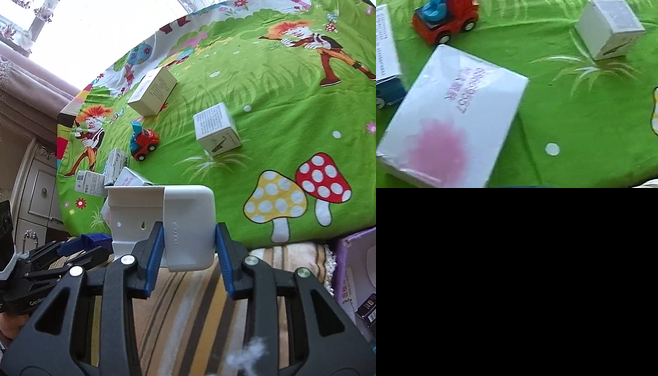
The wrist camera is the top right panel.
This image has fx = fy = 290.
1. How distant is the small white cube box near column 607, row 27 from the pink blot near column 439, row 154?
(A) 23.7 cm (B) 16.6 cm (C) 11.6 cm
(B) 16.6 cm
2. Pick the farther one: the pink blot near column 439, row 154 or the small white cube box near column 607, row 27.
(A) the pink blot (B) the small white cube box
(B) the small white cube box
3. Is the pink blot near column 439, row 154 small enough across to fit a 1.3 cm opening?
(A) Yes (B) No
(B) No
